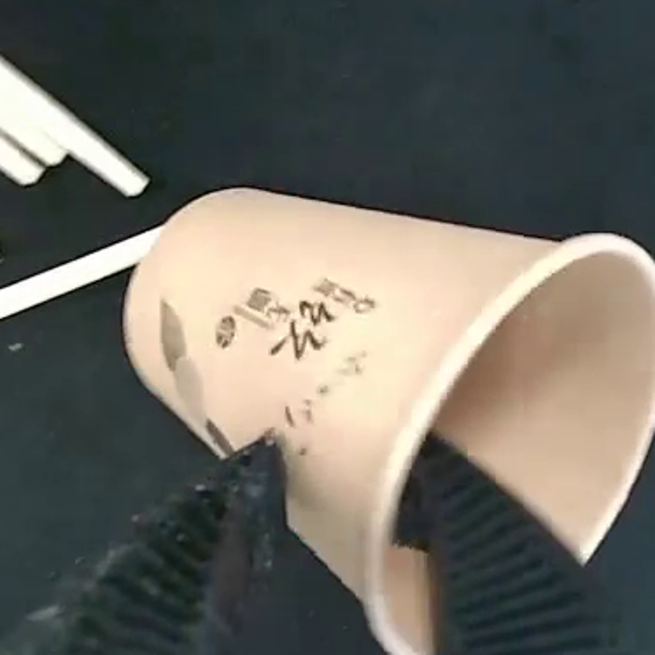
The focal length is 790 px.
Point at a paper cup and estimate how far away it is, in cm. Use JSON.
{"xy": [279, 284], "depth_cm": 14.1}
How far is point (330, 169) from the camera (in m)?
0.193
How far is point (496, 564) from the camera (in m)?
0.101
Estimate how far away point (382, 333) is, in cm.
12.1
